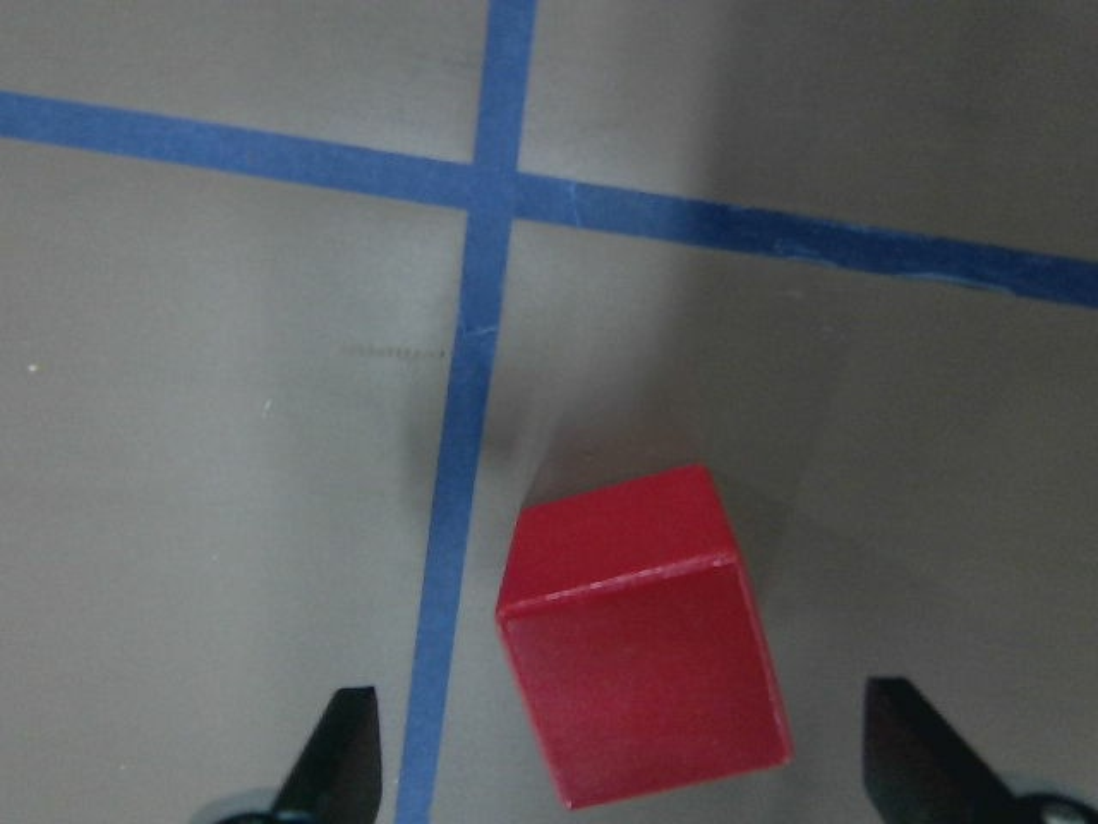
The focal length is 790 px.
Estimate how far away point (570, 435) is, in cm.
18.5
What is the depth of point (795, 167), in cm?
16.6
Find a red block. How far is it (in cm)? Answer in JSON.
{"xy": [630, 630], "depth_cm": 14.6}
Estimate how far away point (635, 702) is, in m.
0.150
